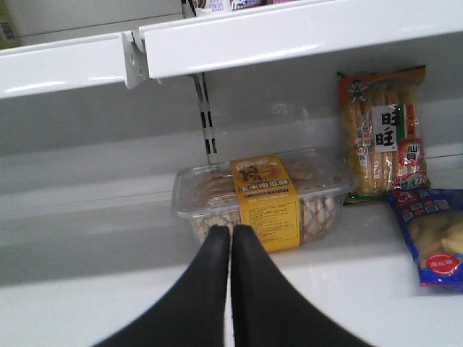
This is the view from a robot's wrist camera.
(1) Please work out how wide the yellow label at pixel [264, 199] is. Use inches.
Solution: 2.8in
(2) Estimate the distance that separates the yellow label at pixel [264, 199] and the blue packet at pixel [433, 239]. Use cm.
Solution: 19.4cm
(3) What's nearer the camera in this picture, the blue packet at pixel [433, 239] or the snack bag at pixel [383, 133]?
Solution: the blue packet
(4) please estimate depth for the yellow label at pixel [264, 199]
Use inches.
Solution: 17.0in
